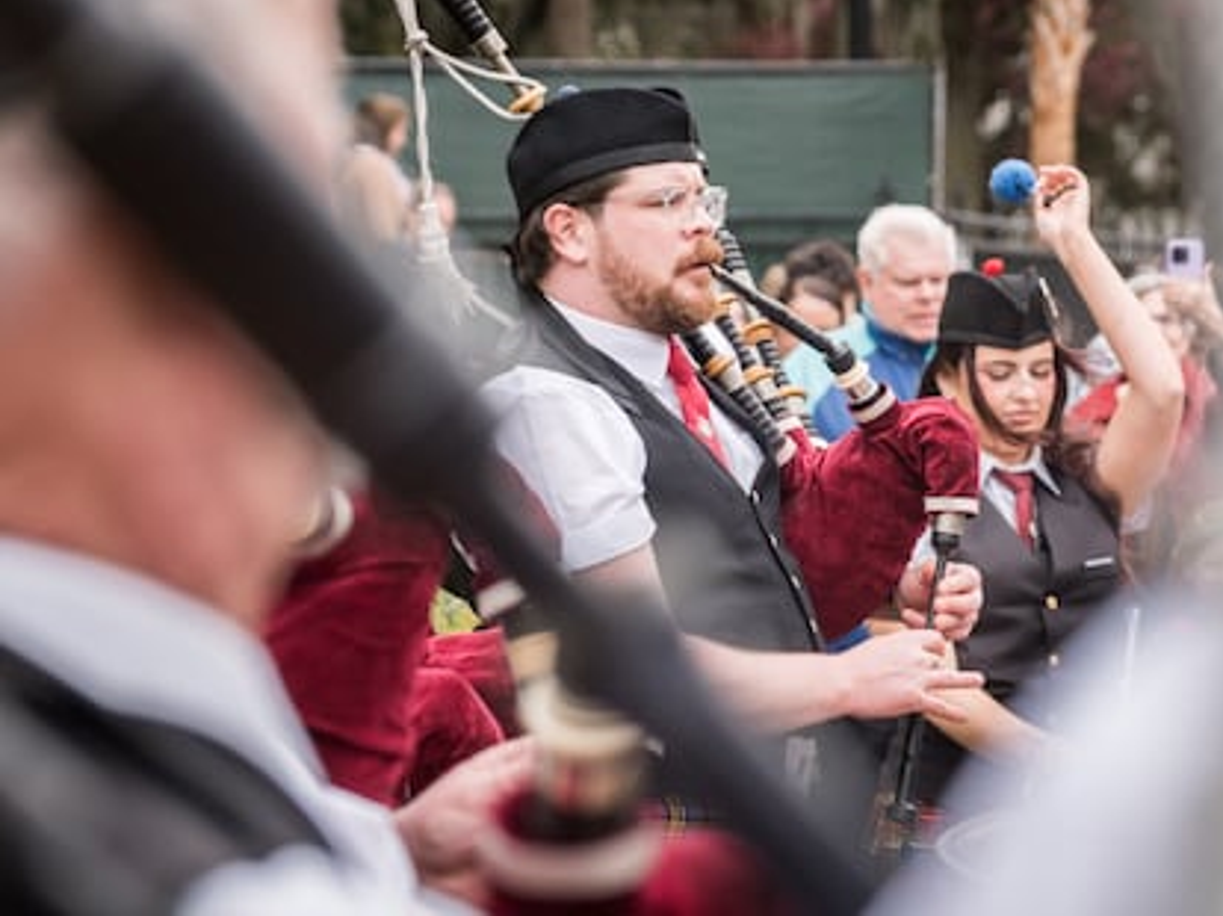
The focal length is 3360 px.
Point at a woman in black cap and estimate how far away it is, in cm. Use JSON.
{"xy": [1041, 468], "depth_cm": 465.8}
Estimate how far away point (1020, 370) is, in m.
4.692
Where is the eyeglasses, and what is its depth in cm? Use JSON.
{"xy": [683, 202], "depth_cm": 389.8}
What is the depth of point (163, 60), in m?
1.880
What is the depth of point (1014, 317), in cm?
475.7
